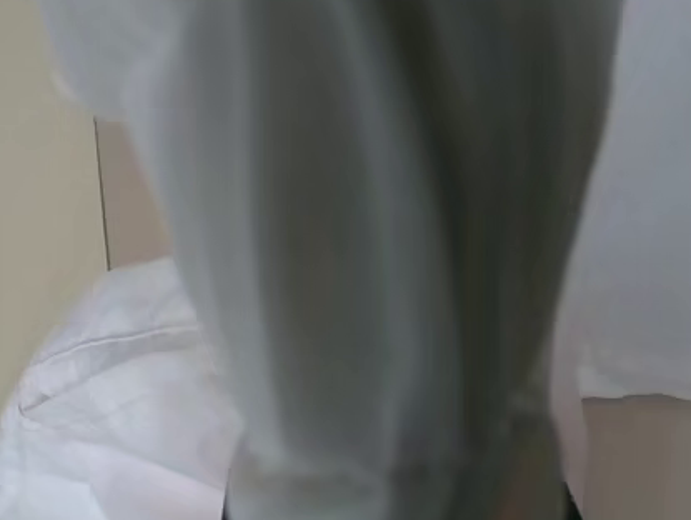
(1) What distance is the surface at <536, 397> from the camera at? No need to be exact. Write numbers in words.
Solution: Seven centimetres
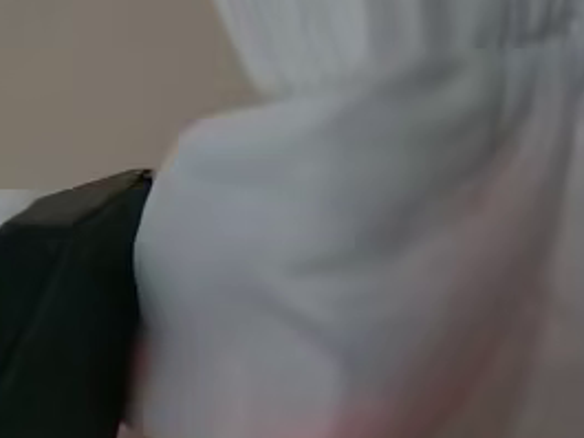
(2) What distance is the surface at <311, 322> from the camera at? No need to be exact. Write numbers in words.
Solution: Nine centimetres
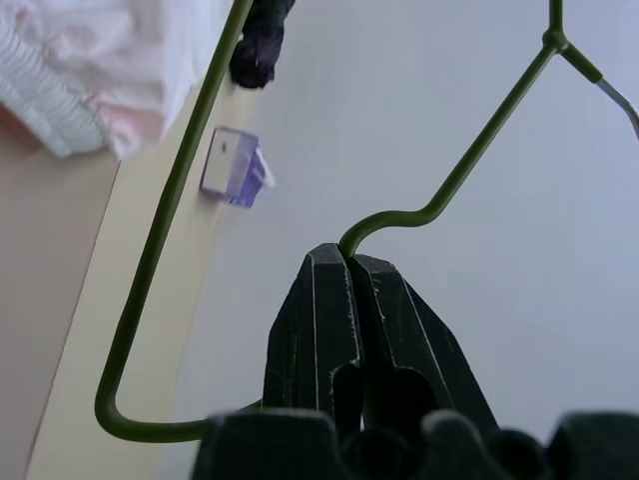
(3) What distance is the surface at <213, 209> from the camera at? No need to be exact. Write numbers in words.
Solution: Sixty-two centimetres
